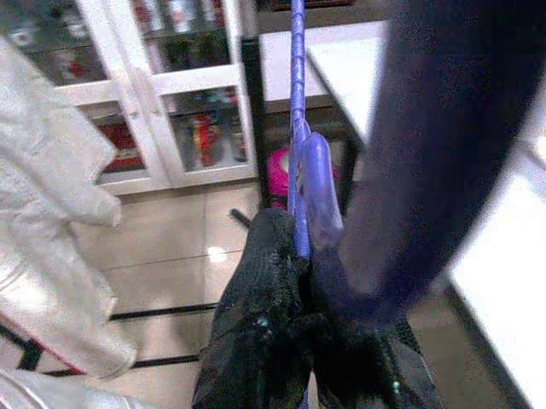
depth from camera for the surface at (342, 240)
Answer:
0.064 metres
What depth would a depth sensor at the camera report for the surface at (316, 367)?
Answer:
0.065 metres
Find the depth of the surface at (534, 336).
Answer:
0.181 metres
Please determine how far apart the surface at (194, 59) and the surface at (534, 336) are.
Answer:
1.006 metres
Does the camera see the surface at (194, 59) at a greater distance than the surface at (99, 357)? True or false?
Answer:
true
camera to the surface at (104, 71) distance pls
Answer:
1.032 metres
